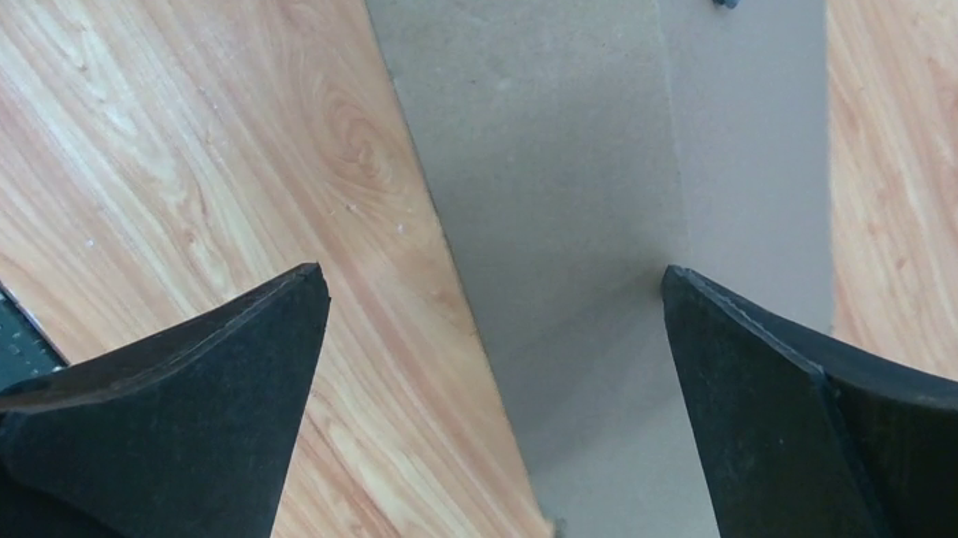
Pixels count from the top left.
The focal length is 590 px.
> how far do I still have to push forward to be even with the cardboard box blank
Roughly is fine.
22 mm
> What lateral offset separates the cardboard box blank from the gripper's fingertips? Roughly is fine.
right by 32 mm
